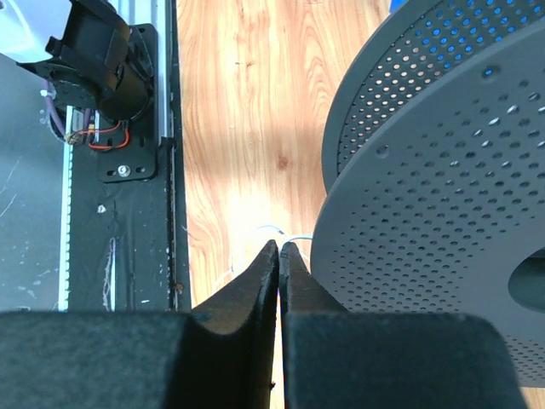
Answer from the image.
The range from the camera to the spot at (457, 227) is 0.113 metres.
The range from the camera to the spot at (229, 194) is 0.419 metres.
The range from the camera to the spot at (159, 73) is 0.457 metres.
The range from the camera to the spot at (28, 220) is 0.449 metres.
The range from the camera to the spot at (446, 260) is 0.125 metres.
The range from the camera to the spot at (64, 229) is 0.440 metres.
